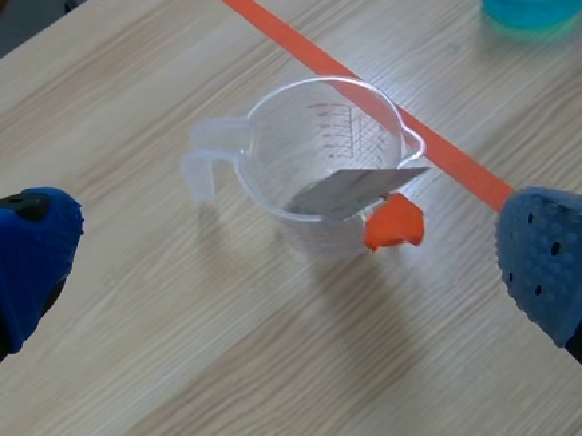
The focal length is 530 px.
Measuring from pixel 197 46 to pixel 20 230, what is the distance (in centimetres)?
40.9

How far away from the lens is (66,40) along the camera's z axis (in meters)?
0.502

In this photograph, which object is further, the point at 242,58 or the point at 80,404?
the point at 242,58

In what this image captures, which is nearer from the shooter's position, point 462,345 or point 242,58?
point 462,345

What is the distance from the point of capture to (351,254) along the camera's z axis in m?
0.347

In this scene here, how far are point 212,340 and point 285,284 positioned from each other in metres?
0.059

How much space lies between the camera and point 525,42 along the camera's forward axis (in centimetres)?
40.3

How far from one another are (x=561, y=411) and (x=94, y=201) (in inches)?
13.18

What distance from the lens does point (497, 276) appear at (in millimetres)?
326

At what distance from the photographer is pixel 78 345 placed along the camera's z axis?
34.8 centimetres

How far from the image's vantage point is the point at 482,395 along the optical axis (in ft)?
0.977

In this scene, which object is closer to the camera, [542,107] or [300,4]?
[542,107]

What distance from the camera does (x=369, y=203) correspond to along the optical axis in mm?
255

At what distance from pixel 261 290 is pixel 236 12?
0.898ft

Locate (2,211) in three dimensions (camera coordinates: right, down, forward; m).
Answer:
(-0.050, -0.001, 0.087)

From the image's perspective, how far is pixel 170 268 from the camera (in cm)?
36.5

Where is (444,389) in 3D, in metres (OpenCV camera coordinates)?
(0.084, 0.095, 0.302)

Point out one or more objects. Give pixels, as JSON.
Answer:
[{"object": "clear empty measuring cup", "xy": [331, 158]}, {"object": "orange-red handle", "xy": [394, 221]}]
